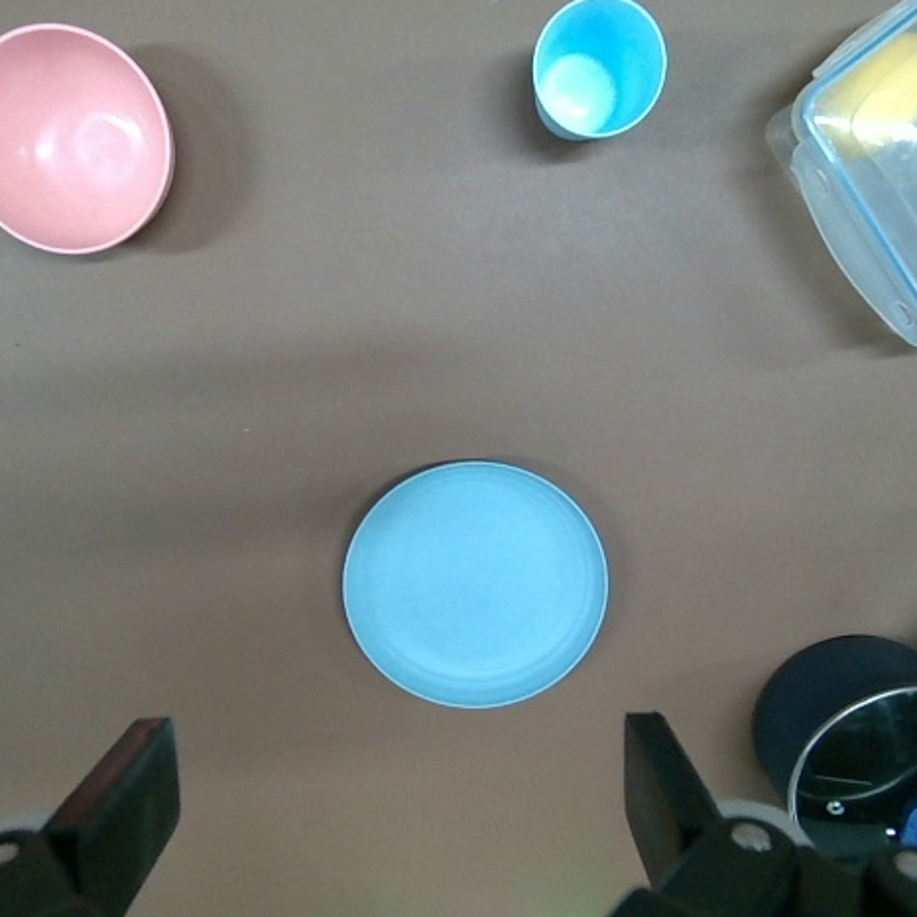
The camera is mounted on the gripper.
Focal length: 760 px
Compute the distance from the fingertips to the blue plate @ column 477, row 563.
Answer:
422 mm
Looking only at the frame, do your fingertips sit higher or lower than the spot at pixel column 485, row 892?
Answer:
higher
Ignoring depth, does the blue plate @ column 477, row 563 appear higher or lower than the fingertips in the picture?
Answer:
higher
